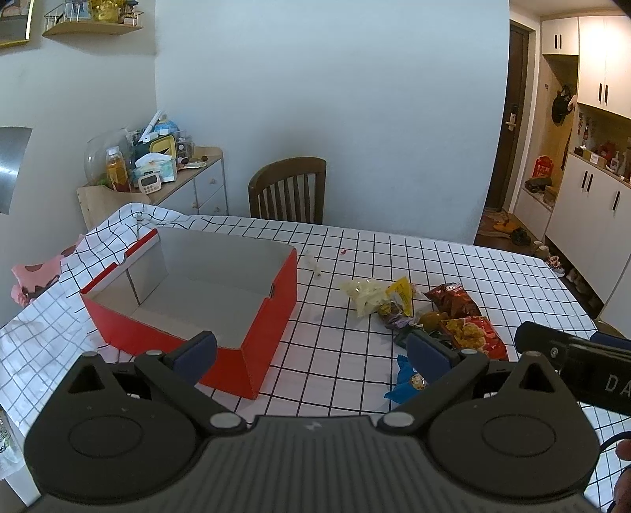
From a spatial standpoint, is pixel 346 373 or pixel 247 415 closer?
pixel 247 415

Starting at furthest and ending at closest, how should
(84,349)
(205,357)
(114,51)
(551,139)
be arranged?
(551,139)
(114,51)
(84,349)
(205,357)

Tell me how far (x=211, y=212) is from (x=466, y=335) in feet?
3.721

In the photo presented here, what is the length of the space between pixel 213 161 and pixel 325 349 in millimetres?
1053

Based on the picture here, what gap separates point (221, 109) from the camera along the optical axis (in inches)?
45.72

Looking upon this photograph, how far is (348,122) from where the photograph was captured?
1.155m

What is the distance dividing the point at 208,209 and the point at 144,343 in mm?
959

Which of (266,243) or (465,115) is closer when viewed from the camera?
(266,243)

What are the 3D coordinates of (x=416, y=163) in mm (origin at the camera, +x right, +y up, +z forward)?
(462, 443, 1216)

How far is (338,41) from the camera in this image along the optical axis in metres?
0.954

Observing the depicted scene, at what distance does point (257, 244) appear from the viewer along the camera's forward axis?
0.467m

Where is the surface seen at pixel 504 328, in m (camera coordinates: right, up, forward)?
(0.349, -0.119, 0.449)

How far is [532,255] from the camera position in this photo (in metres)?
2.071

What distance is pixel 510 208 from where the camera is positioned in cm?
263.4

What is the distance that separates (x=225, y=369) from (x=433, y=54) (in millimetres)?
1306

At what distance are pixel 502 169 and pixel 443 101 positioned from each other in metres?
2.111

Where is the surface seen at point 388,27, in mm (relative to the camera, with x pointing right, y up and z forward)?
(304, 957, 890)

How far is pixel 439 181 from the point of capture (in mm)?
1246

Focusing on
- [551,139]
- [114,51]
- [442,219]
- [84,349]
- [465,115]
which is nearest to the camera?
[84,349]

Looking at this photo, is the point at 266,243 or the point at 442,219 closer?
the point at 266,243

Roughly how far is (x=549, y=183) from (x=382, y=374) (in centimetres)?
306.5

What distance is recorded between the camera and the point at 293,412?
334mm

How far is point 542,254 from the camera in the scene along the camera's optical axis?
1.981m
